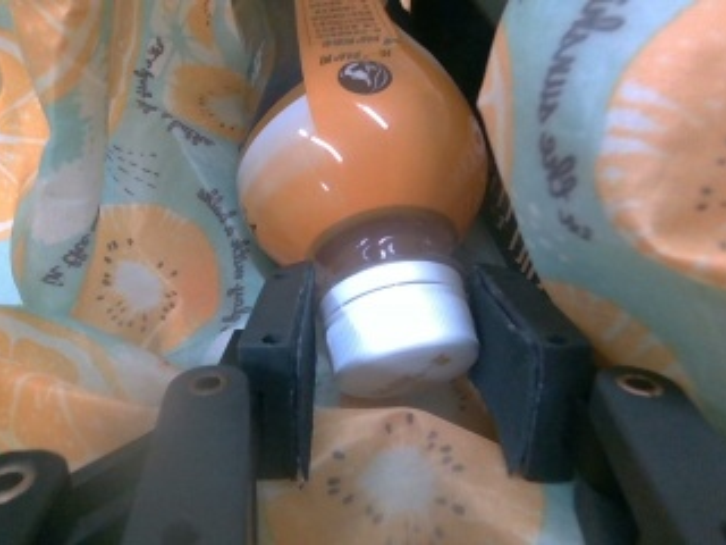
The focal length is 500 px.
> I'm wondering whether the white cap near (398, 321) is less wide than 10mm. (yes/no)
No.
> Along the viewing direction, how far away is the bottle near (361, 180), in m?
0.114m or so.
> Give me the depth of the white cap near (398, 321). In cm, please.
The camera is 8.9cm from the white cap near (398, 321).
